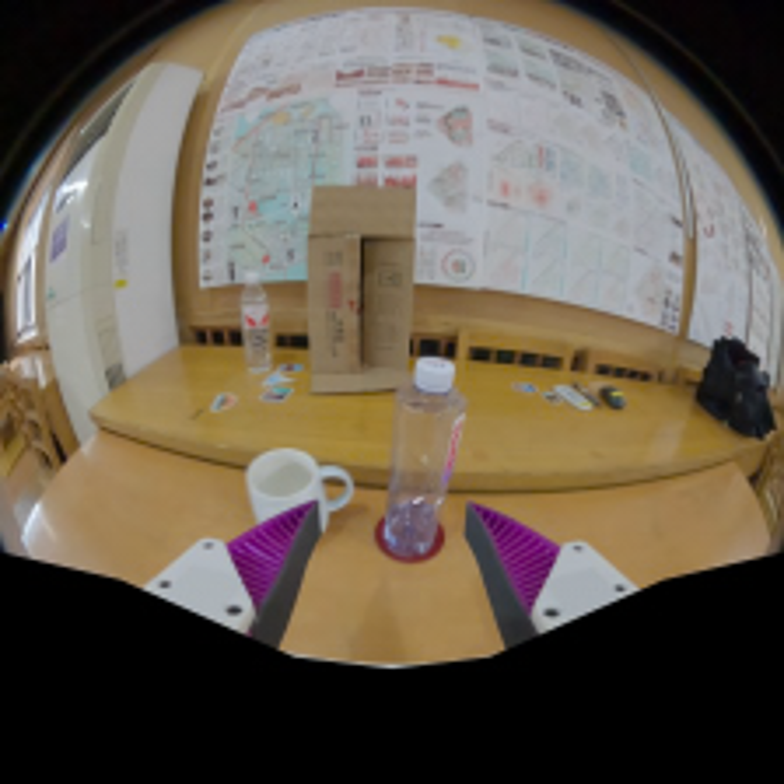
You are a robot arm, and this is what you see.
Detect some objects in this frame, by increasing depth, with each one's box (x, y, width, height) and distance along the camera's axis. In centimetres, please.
1. clear plastic bottle: [382, 357, 84, 203], 23.5 cm
2. white mug: [245, 448, 109, 84], 35.0 cm
3. small card: [210, 392, 28, 21], 53.7 cm
4. small card: [259, 385, 35, 17], 57.5 cm
5. brown cardboard box: [308, 186, 108, 206], 57.8 cm
6. clear plastic bottle: [242, 270, 31, 101], 58.7 cm
7. wooden chair: [458, 329, 116, 42], 80.5 cm
8. wooden chair: [574, 350, 88, 32], 80.6 cm

